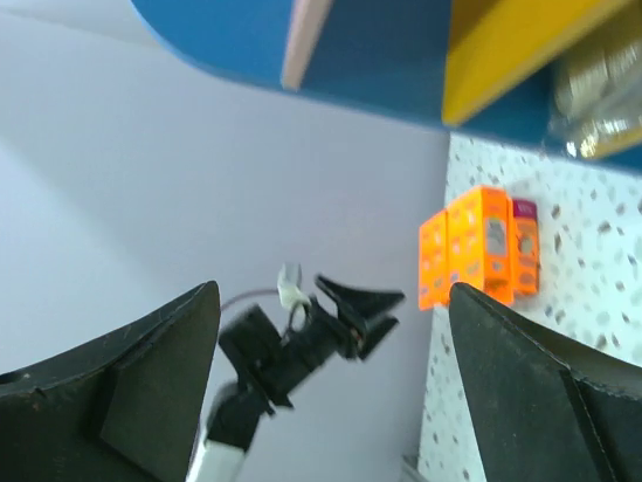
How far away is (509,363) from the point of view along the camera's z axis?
0.09m

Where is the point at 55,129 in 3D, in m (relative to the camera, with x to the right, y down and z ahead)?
(-0.484, -0.204, 0.847)

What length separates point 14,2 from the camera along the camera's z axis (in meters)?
0.81

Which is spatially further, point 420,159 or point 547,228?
point 420,159

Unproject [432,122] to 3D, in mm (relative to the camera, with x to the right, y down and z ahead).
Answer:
(89, -95, 362)

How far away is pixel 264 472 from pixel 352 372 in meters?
0.25

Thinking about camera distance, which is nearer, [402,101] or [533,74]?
[402,101]

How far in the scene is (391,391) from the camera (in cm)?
94.6

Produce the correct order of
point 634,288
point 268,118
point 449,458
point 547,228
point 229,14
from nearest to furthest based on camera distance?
point 229,14 < point 634,288 < point 547,228 < point 449,458 < point 268,118

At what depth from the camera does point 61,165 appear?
844mm

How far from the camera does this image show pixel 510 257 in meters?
0.62

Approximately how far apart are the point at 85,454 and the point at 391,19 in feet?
1.21

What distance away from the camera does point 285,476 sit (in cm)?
89.0

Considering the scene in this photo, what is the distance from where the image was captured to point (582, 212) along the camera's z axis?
1.851ft

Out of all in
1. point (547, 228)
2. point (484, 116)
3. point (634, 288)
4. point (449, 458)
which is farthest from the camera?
point (449, 458)

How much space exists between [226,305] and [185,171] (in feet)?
0.89

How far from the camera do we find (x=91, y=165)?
855 millimetres

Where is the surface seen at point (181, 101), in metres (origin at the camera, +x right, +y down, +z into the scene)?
(-0.271, -0.272, 0.900)

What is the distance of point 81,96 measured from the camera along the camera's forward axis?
0.86 metres

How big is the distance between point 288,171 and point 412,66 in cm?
59.4

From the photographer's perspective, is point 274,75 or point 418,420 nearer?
point 274,75

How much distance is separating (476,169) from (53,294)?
2.610ft

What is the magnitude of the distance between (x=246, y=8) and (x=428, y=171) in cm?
73.5
